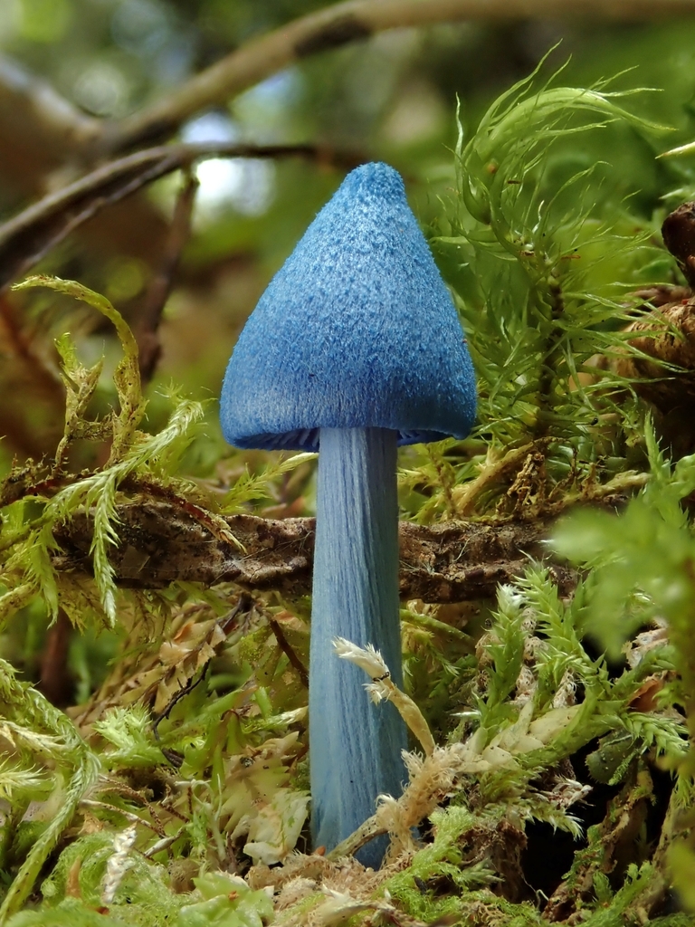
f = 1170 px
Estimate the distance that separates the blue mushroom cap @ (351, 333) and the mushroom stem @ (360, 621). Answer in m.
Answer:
0.023 m
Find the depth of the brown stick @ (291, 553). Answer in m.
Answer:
0.100 m
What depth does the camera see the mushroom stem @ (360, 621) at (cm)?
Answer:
9.1 cm
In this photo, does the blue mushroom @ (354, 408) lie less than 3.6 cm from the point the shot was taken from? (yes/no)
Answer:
no
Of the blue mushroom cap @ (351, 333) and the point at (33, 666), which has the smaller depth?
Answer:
the blue mushroom cap @ (351, 333)
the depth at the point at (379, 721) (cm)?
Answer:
9.0 cm
